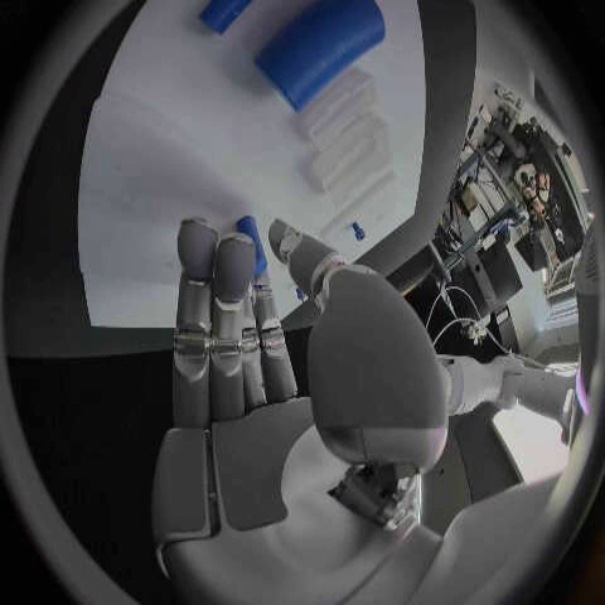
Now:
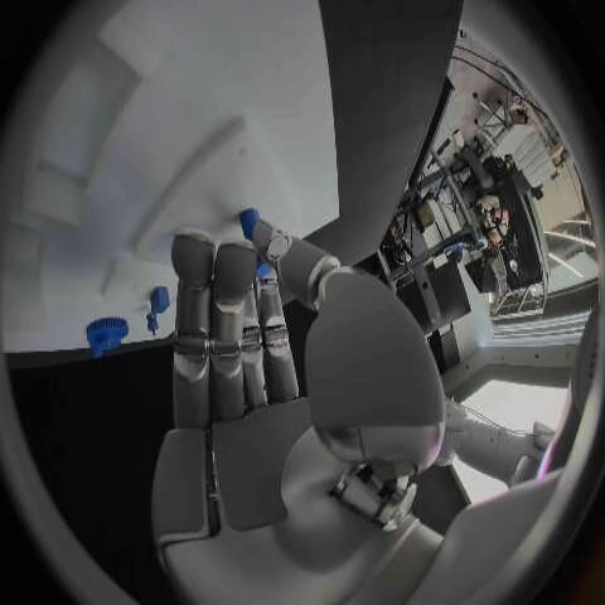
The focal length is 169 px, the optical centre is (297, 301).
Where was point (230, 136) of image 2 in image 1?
[386, 178]
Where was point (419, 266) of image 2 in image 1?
[469, 251]
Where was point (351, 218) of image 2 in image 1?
[419, 215]
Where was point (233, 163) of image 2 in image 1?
[384, 190]
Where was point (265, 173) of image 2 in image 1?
[391, 194]
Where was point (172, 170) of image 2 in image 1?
[362, 191]
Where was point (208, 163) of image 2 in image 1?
[377, 190]
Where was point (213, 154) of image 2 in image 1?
[380, 186]
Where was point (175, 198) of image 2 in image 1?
[358, 205]
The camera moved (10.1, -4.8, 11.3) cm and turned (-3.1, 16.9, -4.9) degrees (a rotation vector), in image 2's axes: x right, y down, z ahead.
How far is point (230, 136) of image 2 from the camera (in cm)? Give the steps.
In image 1: (386, 178)
Lens distortion: too large to triangulate
Estimated depth ≈ 7.1 cm
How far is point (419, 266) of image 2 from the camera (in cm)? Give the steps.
In image 1: (469, 251)
Lens distortion: too large to triangulate
Estimated depth ≈ 95.8 cm
